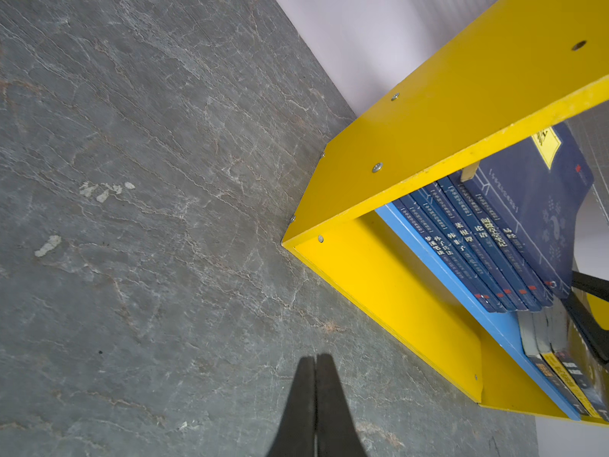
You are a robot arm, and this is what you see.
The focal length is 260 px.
What is the depth value of the surface at [105, 75] in centimetres? Answer in JSON.
=> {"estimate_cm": 24.4}
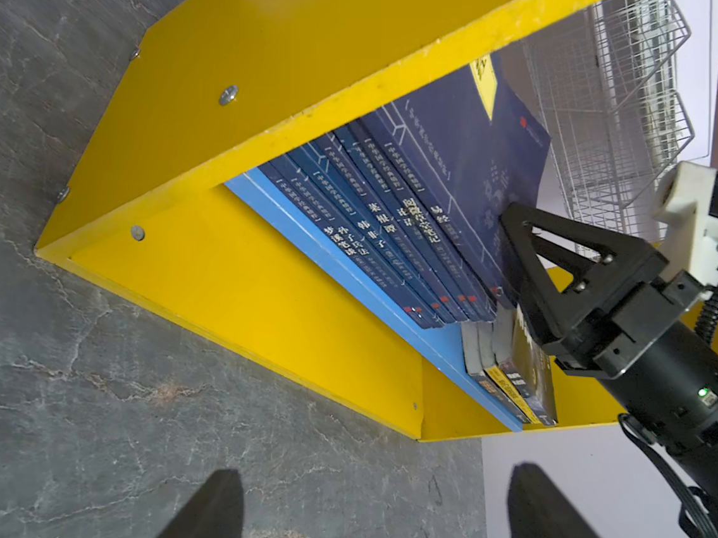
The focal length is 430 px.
What is the depth value of the surface at [146, 375] in centimetres? Answer in JSON.
=> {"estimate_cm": 27.8}
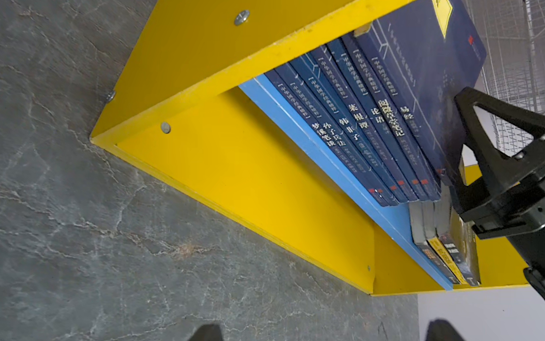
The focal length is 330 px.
What is the depth value of the surface at [442, 32] in centimetres? Answer in JSON.
=> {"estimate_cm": 22.3}
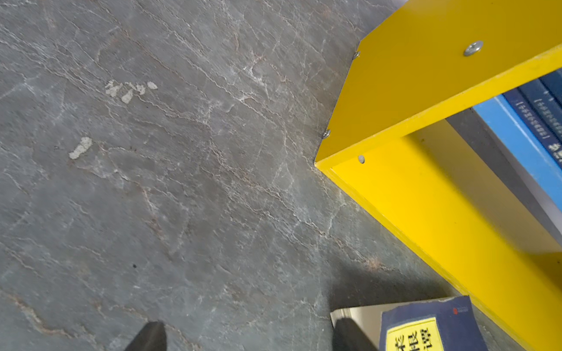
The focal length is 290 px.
What is the depth value of the surface at [19, 106] in centimetres? Answer in JSON.
=> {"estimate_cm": 16.1}
